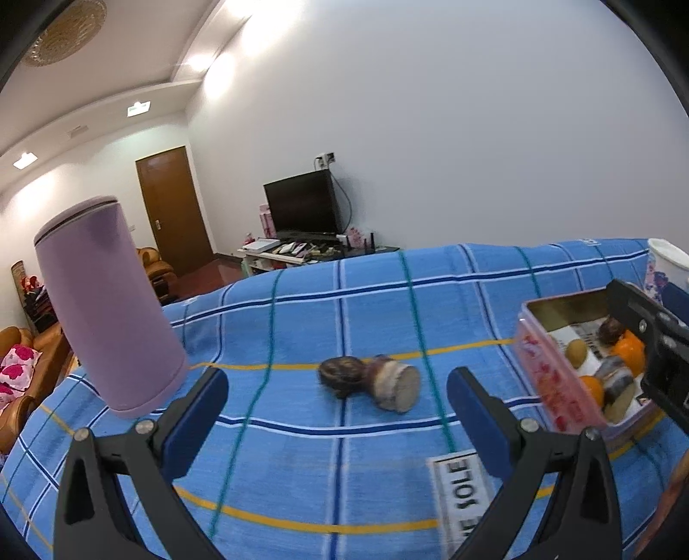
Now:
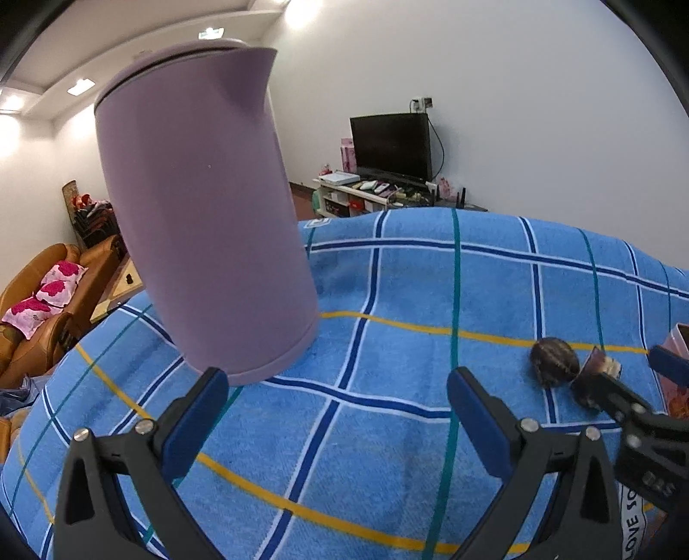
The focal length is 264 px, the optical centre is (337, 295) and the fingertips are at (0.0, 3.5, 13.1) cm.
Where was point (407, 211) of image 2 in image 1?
[244, 282]
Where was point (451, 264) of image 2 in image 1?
[266, 316]
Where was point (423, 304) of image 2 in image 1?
[250, 349]
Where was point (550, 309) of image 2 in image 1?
[355, 332]
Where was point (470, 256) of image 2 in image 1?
[282, 305]
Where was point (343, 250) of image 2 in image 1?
[202, 319]
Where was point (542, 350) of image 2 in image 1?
[321, 370]
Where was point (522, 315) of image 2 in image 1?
[326, 343]
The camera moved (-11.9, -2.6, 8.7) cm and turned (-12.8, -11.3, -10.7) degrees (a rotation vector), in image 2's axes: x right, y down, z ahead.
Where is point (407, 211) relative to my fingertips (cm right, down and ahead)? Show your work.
In image 1: (244, 282)
Lens distortion: too large to triangulate
Depth by eye ≈ 26.4 cm
Right of the camera ≈ 7.5 cm
Down from the camera ≈ -8.9 cm
Offset = (right, down, depth) - fingertips = (7.5, -8.9, 26.4) - (0.0, 3.5, 13.1) = (7.5, -12.4, 13.3) cm
Would closing now pinch that exact spot? no
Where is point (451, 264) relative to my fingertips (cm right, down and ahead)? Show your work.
In image 1: (266, 316)
Lens distortion: too large to triangulate
Depth by eye ≈ 21.8 cm
Right of the camera ≈ 10.1 cm
Down from the camera ≈ -2.7 cm
Offset = (right, down, depth) - fingertips = (10.1, -2.7, 21.8) - (0.0, 3.5, 13.1) = (10.1, -6.2, 8.7) cm
Would closing now pinch that exact spot? no
